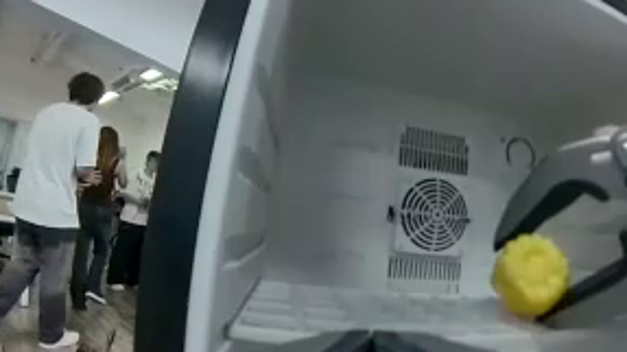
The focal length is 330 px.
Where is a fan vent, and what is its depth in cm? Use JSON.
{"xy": [431, 215], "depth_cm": 36.6}
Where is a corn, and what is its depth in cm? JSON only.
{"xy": [529, 272], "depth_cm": 18.6}
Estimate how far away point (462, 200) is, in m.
0.379
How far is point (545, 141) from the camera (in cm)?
41.8
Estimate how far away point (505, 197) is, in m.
0.395
